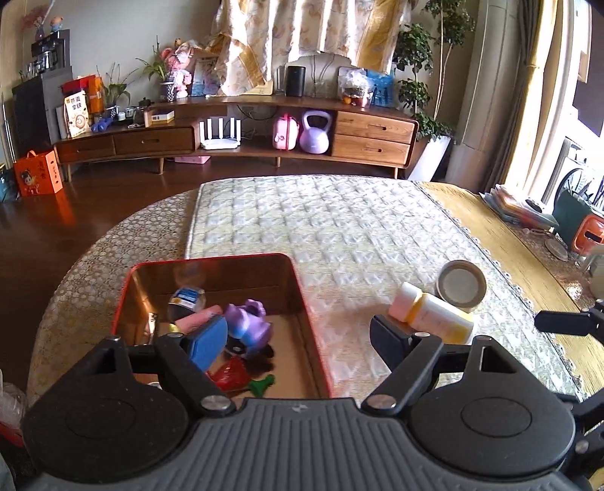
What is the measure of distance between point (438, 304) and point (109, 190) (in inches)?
73.77

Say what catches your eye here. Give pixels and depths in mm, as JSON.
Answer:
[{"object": "round tin", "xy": [461, 285], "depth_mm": 338}, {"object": "mat", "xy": [321, 219], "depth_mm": 486}, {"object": "red tin box", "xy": [298, 299], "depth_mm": 281}, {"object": "yellow cloth", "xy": [491, 223], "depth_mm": 559}, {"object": "purple toy", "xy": [249, 325], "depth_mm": 241}, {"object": "wooden TV cabinet", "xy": [242, 140], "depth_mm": 1760}]

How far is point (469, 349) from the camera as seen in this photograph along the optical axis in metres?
0.079

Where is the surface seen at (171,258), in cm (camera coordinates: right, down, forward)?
(-18.6, 1.0, 38.4)

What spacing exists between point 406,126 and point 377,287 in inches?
59.67

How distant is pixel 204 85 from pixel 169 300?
1.760 metres

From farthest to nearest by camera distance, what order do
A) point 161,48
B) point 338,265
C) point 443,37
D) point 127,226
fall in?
point 161,48
point 443,37
point 127,226
point 338,265

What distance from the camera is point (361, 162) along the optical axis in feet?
5.480

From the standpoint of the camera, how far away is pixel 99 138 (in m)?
1.399

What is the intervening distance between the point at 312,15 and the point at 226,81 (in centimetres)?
68.0

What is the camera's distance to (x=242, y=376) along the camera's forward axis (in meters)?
0.239

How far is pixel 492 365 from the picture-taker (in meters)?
0.069

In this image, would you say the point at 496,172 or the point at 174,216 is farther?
the point at 496,172

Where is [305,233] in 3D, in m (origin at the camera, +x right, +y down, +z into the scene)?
(0.010, -0.030, 0.452)

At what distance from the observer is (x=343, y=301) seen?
34.6 centimetres

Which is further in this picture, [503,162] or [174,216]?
[503,162]

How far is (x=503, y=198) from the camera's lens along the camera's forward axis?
603 mm

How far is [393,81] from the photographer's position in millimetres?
1596
